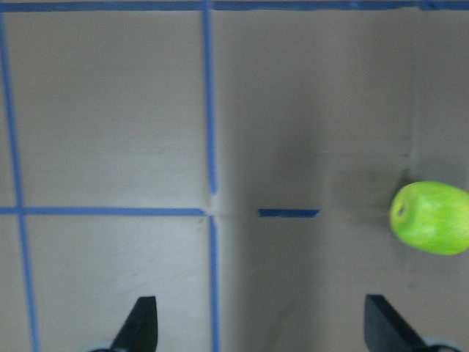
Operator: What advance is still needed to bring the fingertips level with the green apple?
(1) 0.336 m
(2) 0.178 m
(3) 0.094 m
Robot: 2
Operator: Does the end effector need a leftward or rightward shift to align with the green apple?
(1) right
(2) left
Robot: 1
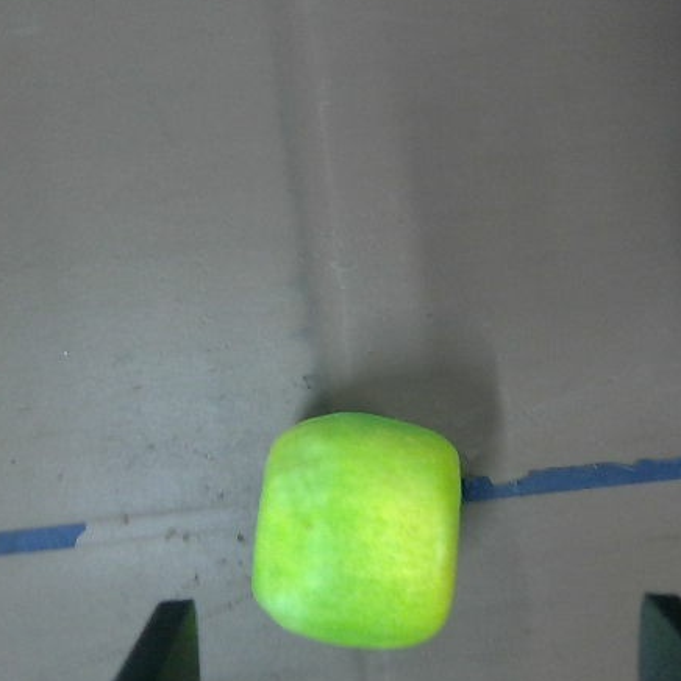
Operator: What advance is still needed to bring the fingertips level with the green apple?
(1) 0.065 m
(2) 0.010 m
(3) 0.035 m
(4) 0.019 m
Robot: 1
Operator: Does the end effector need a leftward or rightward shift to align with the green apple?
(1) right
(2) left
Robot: 2
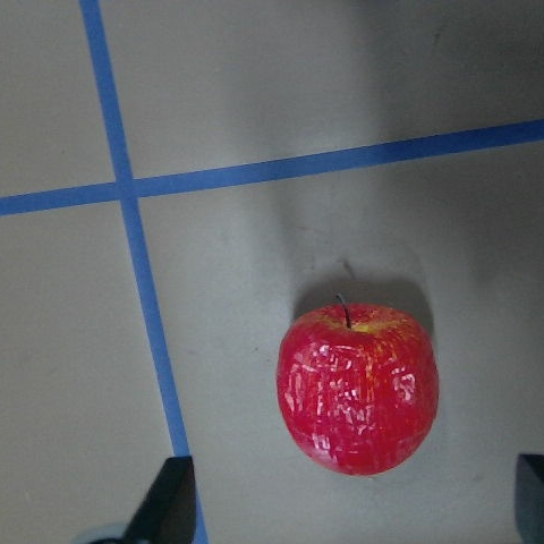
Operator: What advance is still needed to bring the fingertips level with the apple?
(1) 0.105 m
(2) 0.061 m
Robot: 2
